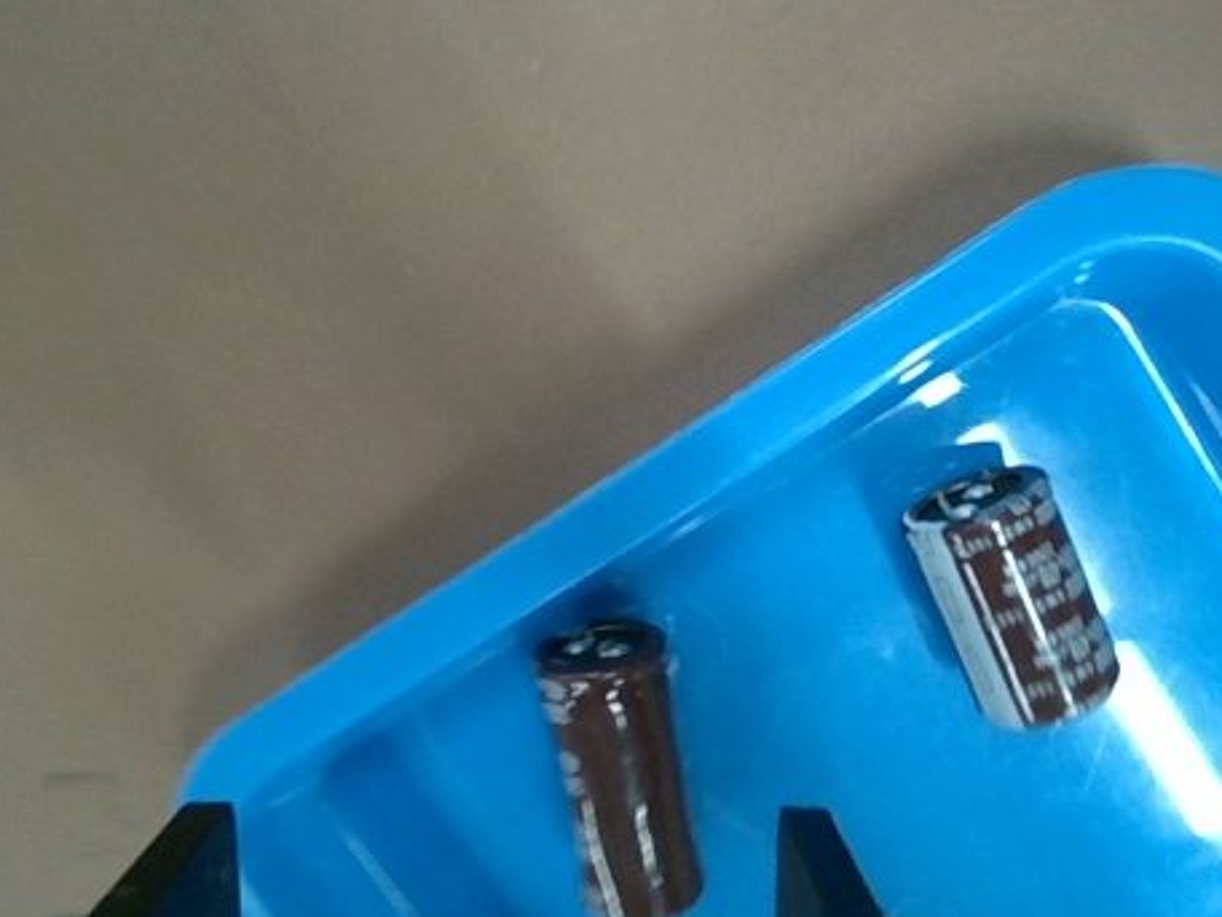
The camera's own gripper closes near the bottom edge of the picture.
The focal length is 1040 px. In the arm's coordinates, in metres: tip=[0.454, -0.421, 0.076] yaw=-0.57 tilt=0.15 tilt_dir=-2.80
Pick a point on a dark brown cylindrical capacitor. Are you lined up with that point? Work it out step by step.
Dark brown cylindrical capacitor: pixel (615, 762)
Where the gripper would land: (546, 723)
Error right in the picture ≈ 0.013 m
Error up in the picture ≈ -0.008 m
Picture right, in the arm's axes = (cos(yaw), sin(yaw)) = (cos(-0.57), sin(-0.57)) = (0.842, -0.540)
Picture up, in the arm's axes = (-sin(yaw), cos(yaw)) = (0.540, 0.842)
Move = error right · picture right + error up · picture up = 0.013 · (0.842, -0.540) + (-0.008) · (0.540, 0.842) = (0.007, -0.014) m
New position = tip + move = (0.454, -0.421) + (0.007, -0.014) = (0.461, -0.435) m
Length of the move = √(0.007² + (-0.014)²) = 0.016 m
Lined up (within 0.02 m)? 0.016 < 0.02, so yes
